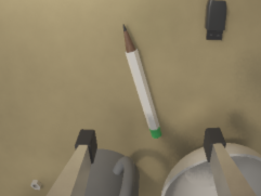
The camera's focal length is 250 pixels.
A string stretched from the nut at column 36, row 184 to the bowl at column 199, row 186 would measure 20.9 cm.
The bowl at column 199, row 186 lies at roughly 29.0 cm from the camera.
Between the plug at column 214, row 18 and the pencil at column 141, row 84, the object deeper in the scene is the pencil.
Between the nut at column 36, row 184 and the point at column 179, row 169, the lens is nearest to the point at column 179, row 169.
